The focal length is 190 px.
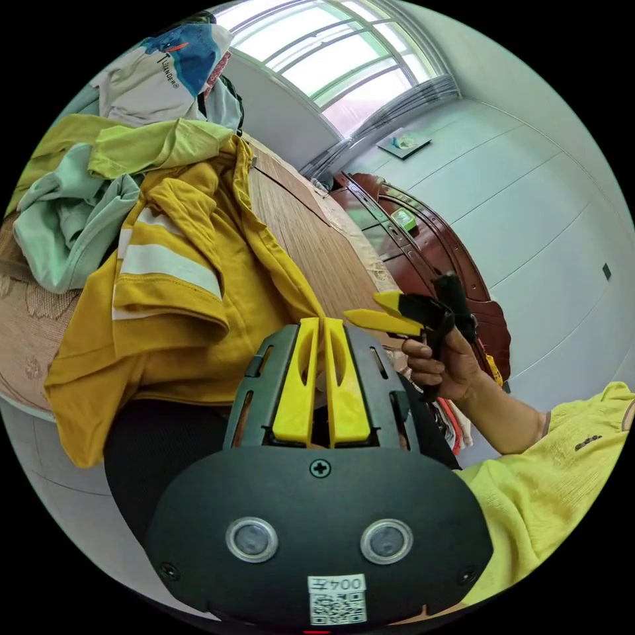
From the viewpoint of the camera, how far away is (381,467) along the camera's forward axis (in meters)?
0.045

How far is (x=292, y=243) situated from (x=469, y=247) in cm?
171.7

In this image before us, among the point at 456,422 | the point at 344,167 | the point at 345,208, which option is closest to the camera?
the point at 456,422

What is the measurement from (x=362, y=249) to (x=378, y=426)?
157.3 centimetres

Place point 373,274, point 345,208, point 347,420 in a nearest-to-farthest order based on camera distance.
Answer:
1. point 347,420
2. point 373,274
3. point 345,208

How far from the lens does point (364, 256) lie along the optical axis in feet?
4.638

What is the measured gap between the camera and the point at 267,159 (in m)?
1.088

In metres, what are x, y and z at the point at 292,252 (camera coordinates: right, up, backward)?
(-0.089, 0.214, -0.534)

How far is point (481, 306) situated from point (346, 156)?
116.64 inches

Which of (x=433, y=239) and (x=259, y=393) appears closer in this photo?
(x=259, y=393)

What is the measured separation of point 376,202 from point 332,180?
3.846 feet

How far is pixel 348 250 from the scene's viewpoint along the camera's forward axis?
1217 millimetres

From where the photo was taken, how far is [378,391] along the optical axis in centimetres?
7.6

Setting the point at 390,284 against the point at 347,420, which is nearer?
the point at 347,420

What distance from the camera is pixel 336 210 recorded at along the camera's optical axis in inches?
69.20

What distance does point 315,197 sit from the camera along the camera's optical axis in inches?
60.99

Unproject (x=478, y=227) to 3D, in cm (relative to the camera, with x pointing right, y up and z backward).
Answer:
(151.1, 92.4, -126.8)

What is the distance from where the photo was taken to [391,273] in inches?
56.21

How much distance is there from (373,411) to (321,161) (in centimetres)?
346.9

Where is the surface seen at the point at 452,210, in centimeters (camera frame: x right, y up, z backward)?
(136.3, 118.4, -143.8)

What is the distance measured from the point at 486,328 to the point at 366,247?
47.44 inches

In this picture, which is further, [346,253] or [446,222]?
[446,222]

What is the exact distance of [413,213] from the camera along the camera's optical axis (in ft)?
5.402
